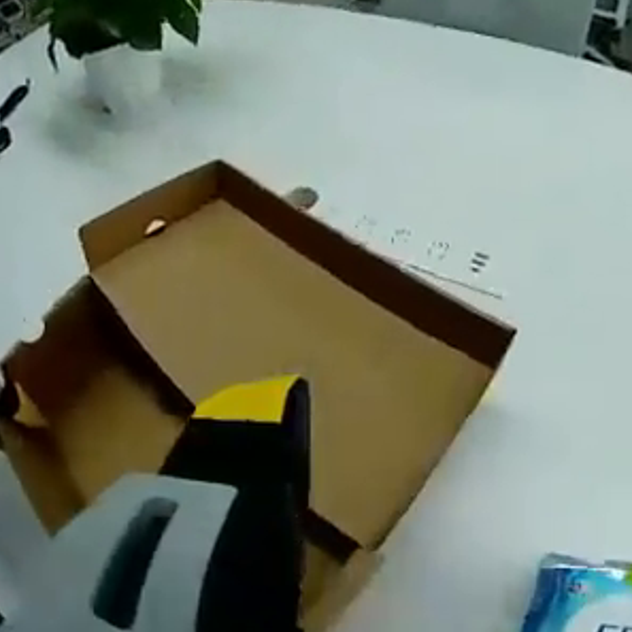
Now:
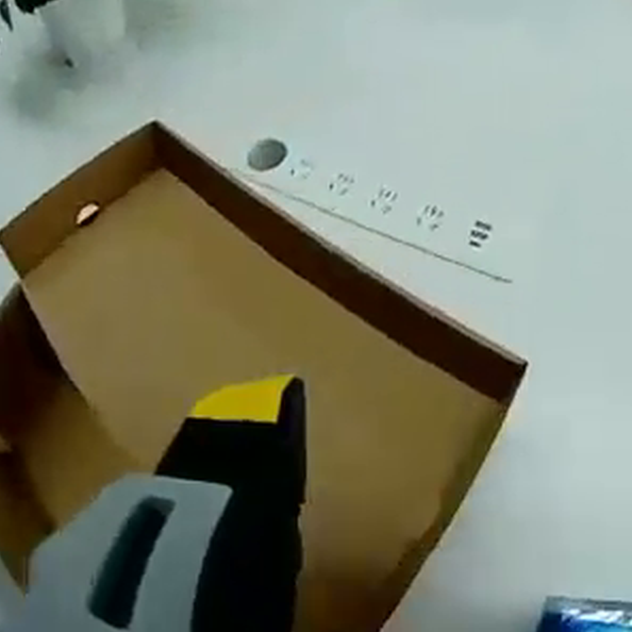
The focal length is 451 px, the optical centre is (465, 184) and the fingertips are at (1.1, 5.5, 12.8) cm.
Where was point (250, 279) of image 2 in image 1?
[300, 281]
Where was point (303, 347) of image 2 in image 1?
[343, 328]
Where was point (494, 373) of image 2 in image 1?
[489, 341]
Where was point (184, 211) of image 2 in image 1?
[240, 232]
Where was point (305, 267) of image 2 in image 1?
[346, 270]
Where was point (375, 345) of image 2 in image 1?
[396, 329]
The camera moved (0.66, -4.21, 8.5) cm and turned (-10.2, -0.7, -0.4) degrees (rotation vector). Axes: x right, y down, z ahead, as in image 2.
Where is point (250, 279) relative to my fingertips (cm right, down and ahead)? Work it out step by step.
In image 1: (300, 281)
Lens distortion: large, but it has little effect on this depth
Corrected for the turn = (300, 281) rotated by (10.2, 0.7, 0.4) degrees = (309, 198)
Parallax in y = 198 - 279 = -81 px
Pixels from centre = 198 - 184 = 14 px
Depth = (focal length * move down - pixels from centre * move ahead) / parallax = (451 * (-4.21) - 14 * 8.5) / (-81) = (-1898.71 - 119) / (-81) = -2017.71 / (-81) = 24.9 cm
Right of the camera ~ -13.2 cm
Down from the camera ~ 5.8 cm
Offset = (right, down, depth) - fingertips = (-13.2, 5.8, 24.9) - (1.1, 5.5, 12.8) = (-14.3, 0.3, 12.1) cm
Would closing now pinch that exact spot? no
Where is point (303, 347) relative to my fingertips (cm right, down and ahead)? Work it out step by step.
In image 1: (343, 328)
Lens distortion: large, but it has little effect on this depth
Corrected for the turn = (343, 328) rotated by (10.2, 0.7, 0.4) degrees = (353, 242)
Parallax in y = 242 - 347 = -105 px
Pixels from centre = 242 - 184 = 58 px
Depth = (focal length * move down - pixels from centre * move ahead) / parallax = (451 * (-4.21) - 58 * 8.5) / (-105) = (-1898.71 - 493) / (-105) = -2391.71 / (-105) = 22.8 cm
Right of the camera ~ -9.1 cm
Down from the camera ~ 9.1 cm
Offset = (right, down, depth) - fingertips = (-9.1, 9.1, 22.8) - (1.1, 5.5, 12.8) = (-10.2, 3.6, 10.0) cm
Would closing now pinch that exact spot? no
